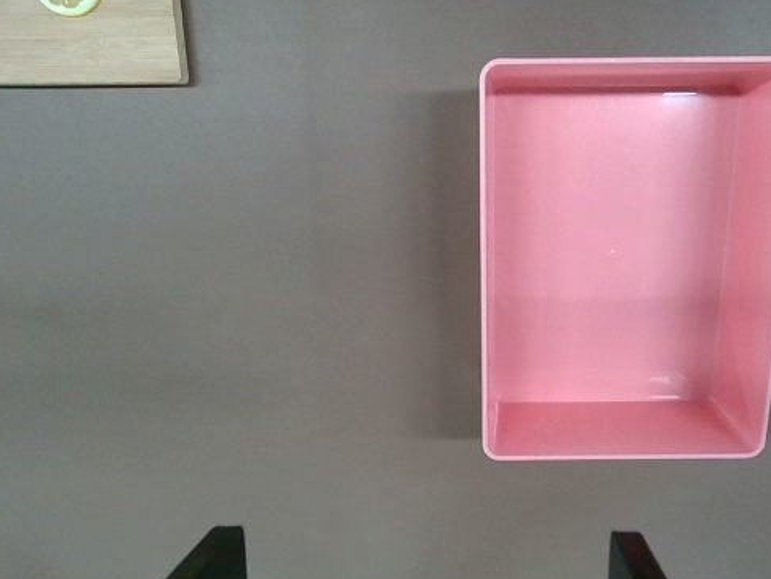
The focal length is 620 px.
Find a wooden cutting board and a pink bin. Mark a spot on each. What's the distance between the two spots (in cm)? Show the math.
Wooden cutting board: at (120, 27), depth ≈ 51.9 cm
Pink bin: at (637, 431), depth ≈ 56.1 cm
Offset across the image ≈ 56.7 cm
Depth offset = 56.1 − 51.9 = 4.2 cm
Distance = √(offset across the image² + depth offset²) = √(56.7² + 4.2²) = 56.9 cm
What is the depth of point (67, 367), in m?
0.615
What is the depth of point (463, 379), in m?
0.615
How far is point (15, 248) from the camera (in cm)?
58.3
